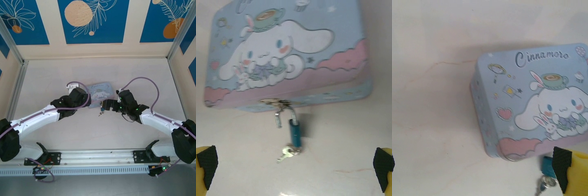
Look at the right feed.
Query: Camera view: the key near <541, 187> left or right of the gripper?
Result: right
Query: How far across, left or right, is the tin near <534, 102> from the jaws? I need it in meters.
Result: 0.07 m to the right
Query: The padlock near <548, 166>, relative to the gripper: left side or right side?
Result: right
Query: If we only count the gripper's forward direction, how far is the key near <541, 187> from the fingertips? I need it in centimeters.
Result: approximately 8 cm
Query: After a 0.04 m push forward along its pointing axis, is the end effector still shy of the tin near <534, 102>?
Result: yep
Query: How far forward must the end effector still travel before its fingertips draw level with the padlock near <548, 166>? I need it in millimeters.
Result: approximately 94 mm
